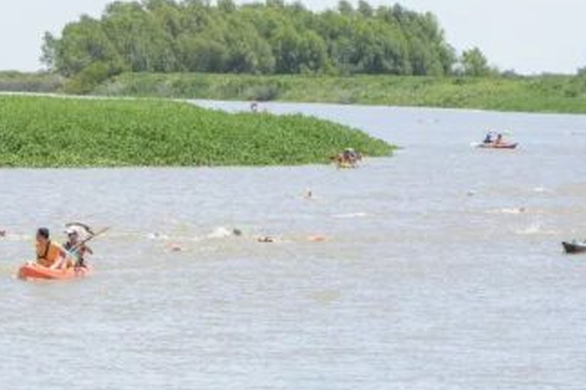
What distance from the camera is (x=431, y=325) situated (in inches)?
1456

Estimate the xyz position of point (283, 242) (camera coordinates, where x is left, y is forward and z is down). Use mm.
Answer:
(253, 53020, 1215)

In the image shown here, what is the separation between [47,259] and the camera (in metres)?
41.6

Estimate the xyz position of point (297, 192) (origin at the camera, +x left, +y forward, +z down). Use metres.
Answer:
(-0.15, 72.54, -0.09)

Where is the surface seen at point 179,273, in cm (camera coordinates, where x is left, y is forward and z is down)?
(248, 4592, 173)

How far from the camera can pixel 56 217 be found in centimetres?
6000

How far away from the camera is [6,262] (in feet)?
153

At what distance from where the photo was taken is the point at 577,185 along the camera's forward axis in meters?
80.5

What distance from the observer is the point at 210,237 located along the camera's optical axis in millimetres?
54012

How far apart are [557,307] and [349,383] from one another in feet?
36.4

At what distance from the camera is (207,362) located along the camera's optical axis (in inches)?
1265

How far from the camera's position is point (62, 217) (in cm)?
6026

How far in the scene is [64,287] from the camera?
4193 cm
